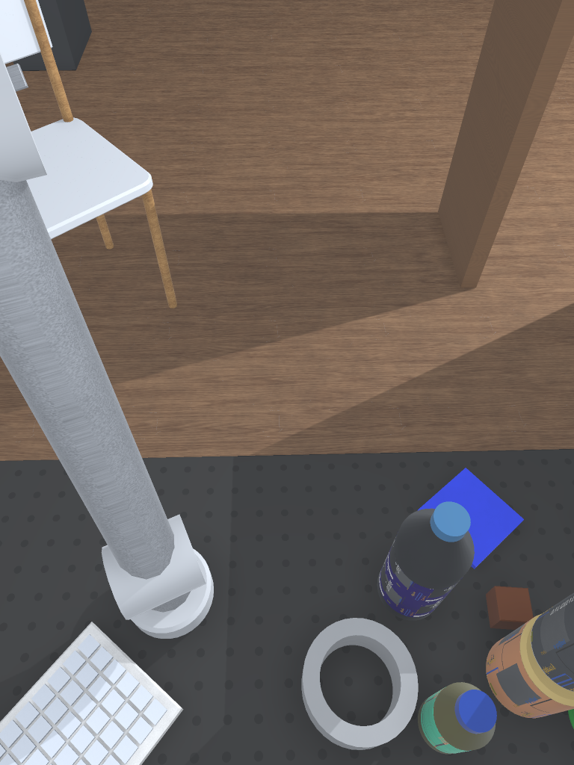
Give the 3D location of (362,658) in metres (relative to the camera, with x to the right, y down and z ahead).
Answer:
(0.078, 0.286, 0.575)

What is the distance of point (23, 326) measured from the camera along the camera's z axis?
0.315 m

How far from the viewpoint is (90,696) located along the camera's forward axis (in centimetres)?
54.2

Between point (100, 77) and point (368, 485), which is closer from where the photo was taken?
point (368, 485)

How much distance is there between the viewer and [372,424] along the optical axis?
5.011ft

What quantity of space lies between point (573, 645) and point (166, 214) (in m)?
1.954

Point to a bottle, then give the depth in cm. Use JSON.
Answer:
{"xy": [426, 560], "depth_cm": 47.9}

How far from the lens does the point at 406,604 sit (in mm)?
555

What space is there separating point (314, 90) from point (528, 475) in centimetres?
240.8

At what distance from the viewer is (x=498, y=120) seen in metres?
1.495

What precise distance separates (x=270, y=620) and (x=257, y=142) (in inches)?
84.87

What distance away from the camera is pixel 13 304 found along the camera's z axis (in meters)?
0.305

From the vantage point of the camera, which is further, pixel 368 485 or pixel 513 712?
pixel 368 485

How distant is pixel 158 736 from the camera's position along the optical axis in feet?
1.716

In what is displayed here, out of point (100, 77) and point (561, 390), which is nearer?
point (561, 390)

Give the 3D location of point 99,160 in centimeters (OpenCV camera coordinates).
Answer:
(-49.4, -58.3, 146.1)

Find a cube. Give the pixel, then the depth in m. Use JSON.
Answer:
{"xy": [508, 607], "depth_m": 0.571}

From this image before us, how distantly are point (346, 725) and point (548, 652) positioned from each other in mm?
189

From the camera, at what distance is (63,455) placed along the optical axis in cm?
38.9
